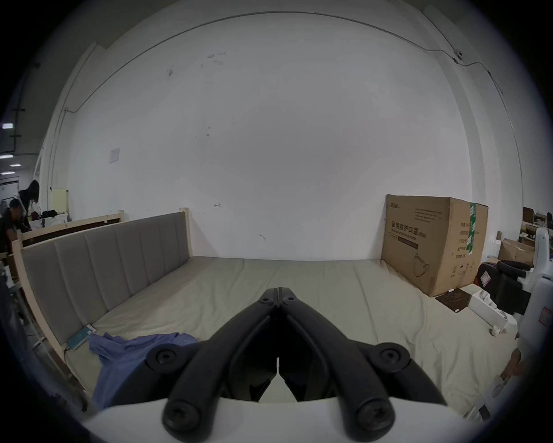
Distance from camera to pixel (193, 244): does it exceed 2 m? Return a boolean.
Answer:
False
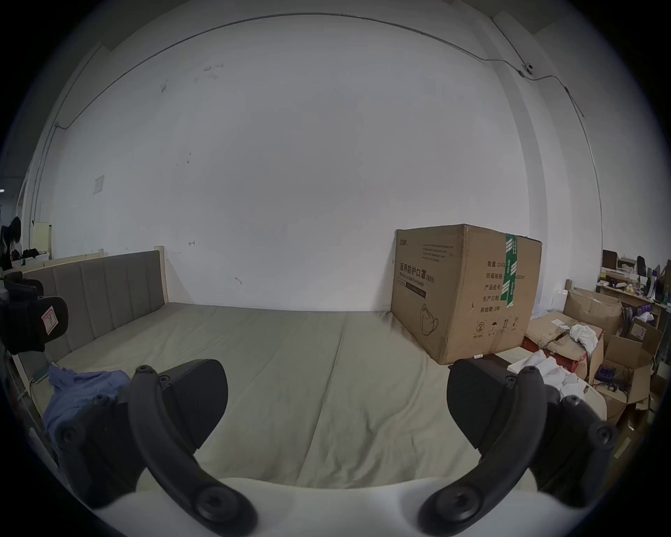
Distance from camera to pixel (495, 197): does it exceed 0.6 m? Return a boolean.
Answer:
True
